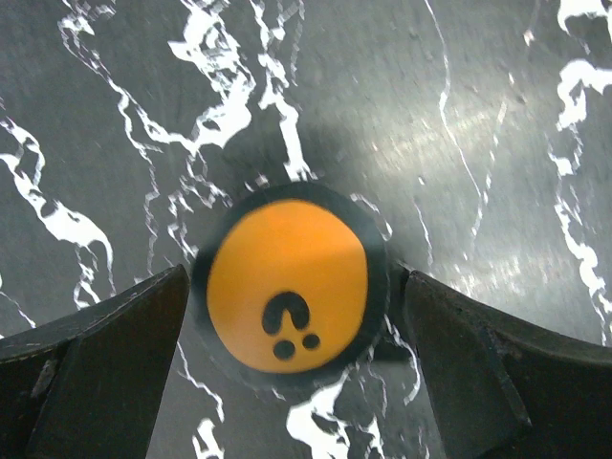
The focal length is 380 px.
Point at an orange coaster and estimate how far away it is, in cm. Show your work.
Location: (287, 277)
Edge pixels: (280, 186), (301, 383)
Apparent size = sqrt((301 - 280)^2 + (383 - 186)^2) = 198 px
True size ≈ 8.6 cm
Distance = focal length * true size / apparent size = 380 * 8.6 / 198 = 16.5 cm
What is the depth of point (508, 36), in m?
0.135
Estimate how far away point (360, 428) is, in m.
0.164
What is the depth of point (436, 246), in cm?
14.9
